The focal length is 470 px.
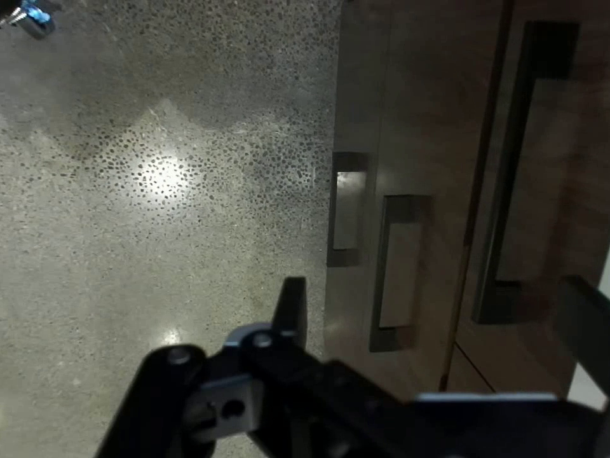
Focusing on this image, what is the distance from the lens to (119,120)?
0.973 meters

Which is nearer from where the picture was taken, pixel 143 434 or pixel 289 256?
pixel 143 434

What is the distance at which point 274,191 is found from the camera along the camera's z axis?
42.33 inches

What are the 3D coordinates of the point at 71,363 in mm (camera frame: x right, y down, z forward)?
(-558, 324, 1175)

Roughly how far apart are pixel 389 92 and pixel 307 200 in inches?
19.02

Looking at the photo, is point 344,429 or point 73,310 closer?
point 344,429

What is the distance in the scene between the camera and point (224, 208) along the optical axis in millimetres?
1076

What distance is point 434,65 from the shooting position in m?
0.494

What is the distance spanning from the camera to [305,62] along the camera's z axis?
978mm

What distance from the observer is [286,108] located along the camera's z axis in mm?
1008

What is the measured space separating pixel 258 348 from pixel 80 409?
1.317 meters

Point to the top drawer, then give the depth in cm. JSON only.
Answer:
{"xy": [602, 159], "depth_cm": 27.4}

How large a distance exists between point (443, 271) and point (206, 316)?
812mm

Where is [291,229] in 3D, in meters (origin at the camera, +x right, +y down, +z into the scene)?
(-0.031, 0.001, 1.118)

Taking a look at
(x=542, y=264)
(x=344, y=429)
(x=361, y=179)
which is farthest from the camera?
(x=361, y=179)

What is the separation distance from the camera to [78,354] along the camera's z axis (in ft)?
3.830

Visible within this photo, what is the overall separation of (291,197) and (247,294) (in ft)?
0.891

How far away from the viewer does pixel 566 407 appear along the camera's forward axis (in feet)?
0.291
